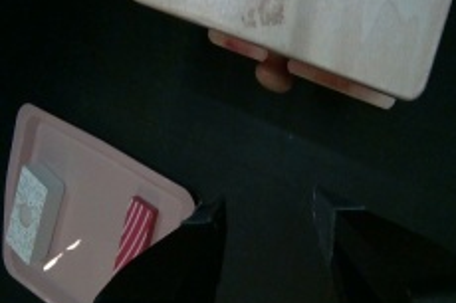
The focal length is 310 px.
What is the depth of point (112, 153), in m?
0.293
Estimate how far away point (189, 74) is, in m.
0.268
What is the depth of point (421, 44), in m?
0.121
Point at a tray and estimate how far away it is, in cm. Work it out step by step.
Location: (102, 181)
Edge pixels: (31, 291), (112, 150)
Span in pixels = sqrt((112 - 31)^2 + (291 - 150)^2) = 163 px
Real span ≈ 16.9 cm
Distance = focal length * real span / span in pixels = 310 * 16.9 / 163 = 32.1 cm
